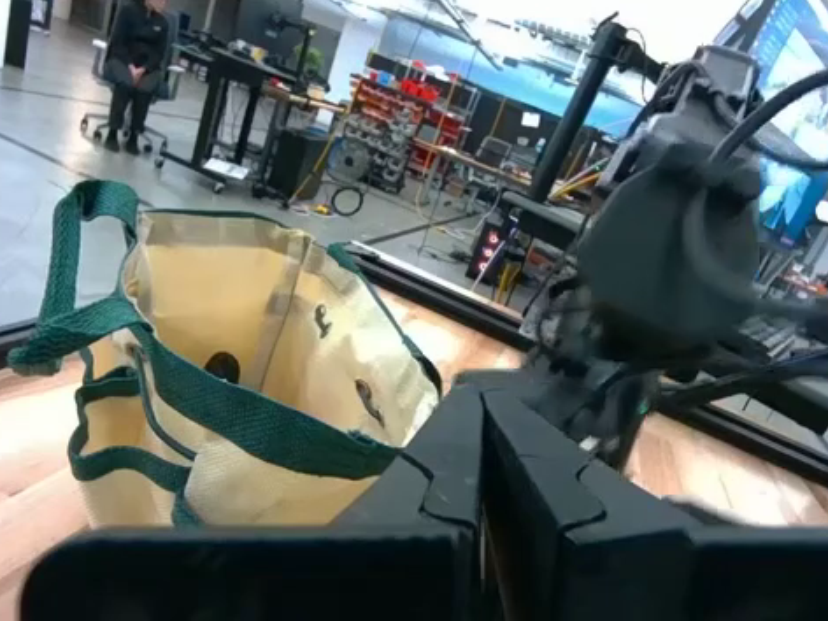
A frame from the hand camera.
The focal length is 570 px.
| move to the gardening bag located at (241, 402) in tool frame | left: 7 cm, down: 3 cm and forward: 6 cm |
